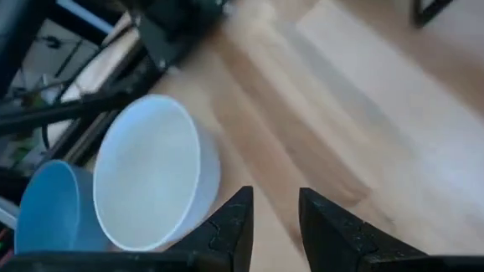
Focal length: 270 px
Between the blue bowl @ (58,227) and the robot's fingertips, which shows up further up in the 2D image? the robot's fingertips
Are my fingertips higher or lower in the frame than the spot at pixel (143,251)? higher
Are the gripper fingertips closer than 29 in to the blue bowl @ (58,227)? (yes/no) yes
